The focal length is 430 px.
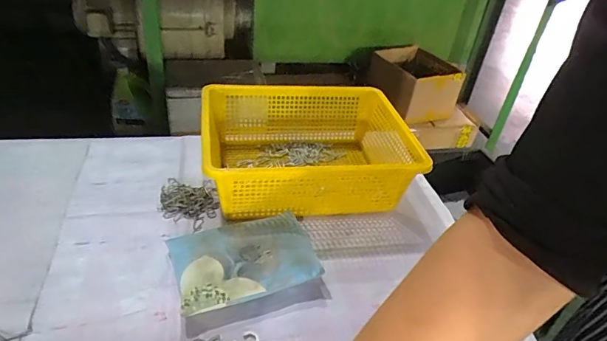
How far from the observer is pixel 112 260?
51.4cm

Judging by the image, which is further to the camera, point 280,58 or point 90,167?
point 280,58

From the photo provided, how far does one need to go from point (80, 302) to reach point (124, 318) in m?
0.054

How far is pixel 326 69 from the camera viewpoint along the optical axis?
2100 millimetres

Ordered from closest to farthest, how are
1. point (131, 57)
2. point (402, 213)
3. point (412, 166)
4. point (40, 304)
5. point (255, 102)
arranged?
1. point (40, 304)
2. point (412, 166)
3. point (402, 213)
4. point (255, 102)
5. point (131, 57)

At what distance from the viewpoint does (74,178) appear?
24.68 inches

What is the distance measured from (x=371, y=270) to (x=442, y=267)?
27.7 cm

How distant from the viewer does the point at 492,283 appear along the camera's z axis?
25.8cm

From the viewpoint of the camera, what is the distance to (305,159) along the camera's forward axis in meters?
0.720

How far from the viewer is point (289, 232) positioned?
53.8cm

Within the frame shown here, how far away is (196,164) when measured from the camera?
2.191ft

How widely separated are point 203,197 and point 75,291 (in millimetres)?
198

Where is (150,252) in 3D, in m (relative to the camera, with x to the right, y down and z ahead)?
(-0.186, 0.100, 0.523)

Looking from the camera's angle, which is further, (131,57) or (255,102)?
(131,57)

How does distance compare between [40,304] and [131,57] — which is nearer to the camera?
[40,304]

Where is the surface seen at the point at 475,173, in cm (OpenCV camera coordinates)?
(36.0, 0.5, 90.2)

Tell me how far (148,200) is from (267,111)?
24.0cm

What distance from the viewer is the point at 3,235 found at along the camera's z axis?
528 mm

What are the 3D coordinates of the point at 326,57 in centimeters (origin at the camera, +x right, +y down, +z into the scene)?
(10.2, -49.5, 187.7)

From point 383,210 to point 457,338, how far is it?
371mm

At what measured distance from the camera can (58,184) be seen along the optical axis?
61.6 cm

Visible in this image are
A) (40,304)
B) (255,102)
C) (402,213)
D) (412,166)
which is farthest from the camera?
(255,102)

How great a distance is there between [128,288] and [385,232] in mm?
335
